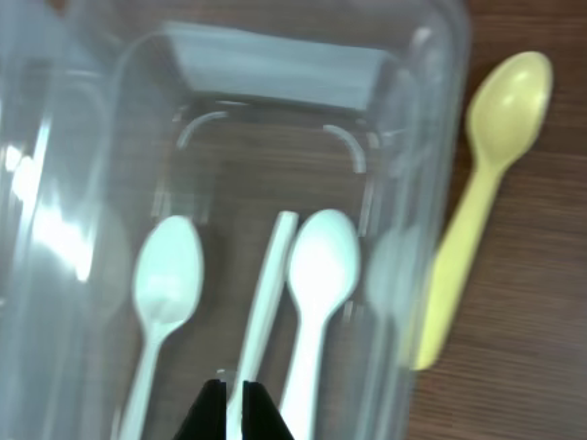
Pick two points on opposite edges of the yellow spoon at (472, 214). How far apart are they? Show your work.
Real size ≈ 15.8 cm
Edge pixels: (421, 369), (527, 52)
Apparent size = √((527 − 421)² + (369 − 52)²) = 334 px
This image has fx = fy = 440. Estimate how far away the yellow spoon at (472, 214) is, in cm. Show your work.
Distance = focal length × real size / apparent size = 440 × 15.8 / 334 = 20.8 cm
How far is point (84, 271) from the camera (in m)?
0.26
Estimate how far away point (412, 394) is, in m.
0.22
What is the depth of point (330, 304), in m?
0.22
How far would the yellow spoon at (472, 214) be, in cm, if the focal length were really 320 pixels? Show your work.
Distance = focal length × real size / apparent size = 320 × 15.8 / 334 = 15.1 cm
